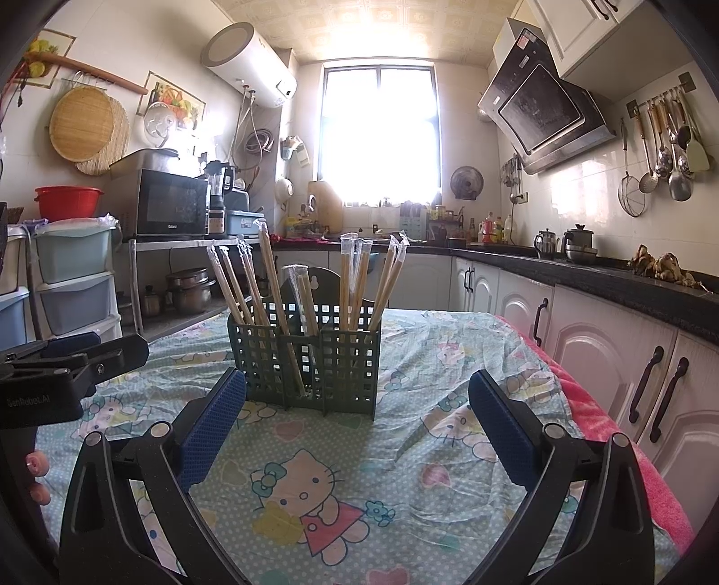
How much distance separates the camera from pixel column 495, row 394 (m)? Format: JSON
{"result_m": 0.086}

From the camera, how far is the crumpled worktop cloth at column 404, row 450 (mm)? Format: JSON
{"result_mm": 240}

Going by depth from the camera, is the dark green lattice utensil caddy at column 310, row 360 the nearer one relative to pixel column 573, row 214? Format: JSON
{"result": true}

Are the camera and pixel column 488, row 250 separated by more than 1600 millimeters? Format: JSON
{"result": false}

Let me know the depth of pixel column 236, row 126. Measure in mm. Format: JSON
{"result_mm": 1649}

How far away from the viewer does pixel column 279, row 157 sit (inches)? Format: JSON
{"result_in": 80.4}

